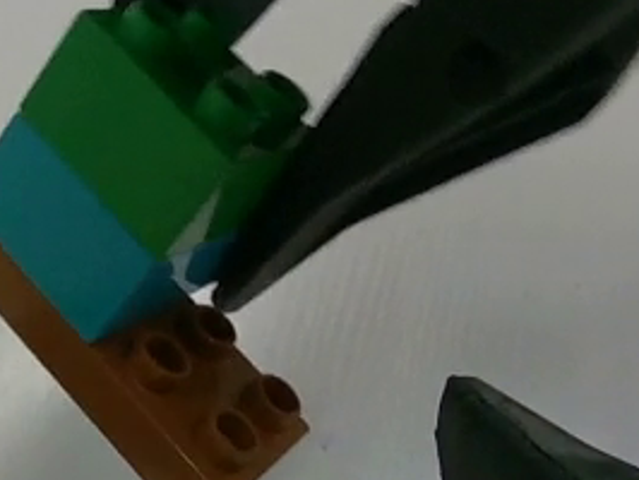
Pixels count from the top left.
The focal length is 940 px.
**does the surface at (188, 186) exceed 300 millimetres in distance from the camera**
No.

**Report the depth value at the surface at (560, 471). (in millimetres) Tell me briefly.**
Roughly 103 millimetres.

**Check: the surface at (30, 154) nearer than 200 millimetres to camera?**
Yes.

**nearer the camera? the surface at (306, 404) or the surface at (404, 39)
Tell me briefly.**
The surface at (404, 39).

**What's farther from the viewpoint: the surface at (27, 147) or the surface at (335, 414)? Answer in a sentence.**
I'd go with the surface at (335, 414).

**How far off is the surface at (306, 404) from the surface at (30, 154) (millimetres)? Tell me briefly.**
About 218 millimetres.

